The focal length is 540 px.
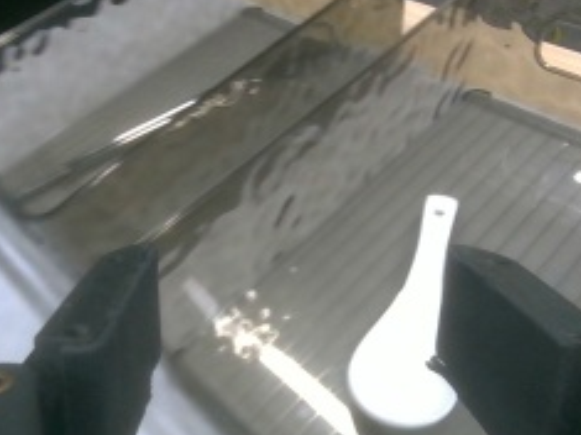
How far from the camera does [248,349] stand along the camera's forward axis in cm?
24.7

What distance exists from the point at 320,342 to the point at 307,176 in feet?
0.26

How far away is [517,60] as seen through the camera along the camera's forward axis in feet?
1.04

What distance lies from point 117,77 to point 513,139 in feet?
0.87

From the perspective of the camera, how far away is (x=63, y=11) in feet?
1.09

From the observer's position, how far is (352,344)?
0.24 metres

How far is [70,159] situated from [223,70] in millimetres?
127

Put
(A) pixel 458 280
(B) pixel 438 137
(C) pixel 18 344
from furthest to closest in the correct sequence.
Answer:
(B) pixel 438 137 → (C) pixel 18 344 → (A) pixel 458 280

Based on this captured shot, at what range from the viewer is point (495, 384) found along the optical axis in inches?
3.34

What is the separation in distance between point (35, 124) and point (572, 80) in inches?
12.87

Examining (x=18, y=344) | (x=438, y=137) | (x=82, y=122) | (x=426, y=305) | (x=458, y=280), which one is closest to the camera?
(x=458, y=280)

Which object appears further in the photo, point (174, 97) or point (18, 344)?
point (174, 97)

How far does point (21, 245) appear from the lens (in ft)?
1.00

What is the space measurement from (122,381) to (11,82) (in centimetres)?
31.4

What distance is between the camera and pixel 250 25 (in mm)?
431

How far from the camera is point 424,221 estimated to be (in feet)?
0.88

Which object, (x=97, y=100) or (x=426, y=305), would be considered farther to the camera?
(x=97, y=100)

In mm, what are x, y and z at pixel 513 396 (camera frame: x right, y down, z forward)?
(33, 27, 81)

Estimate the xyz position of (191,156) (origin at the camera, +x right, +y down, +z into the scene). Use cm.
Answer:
(-4.9, -2.9, 26.1)

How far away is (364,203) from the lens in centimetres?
29.7

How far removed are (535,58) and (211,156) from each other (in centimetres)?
18.8

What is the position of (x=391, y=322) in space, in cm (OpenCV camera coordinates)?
(4.3, 4.5, 23.4)
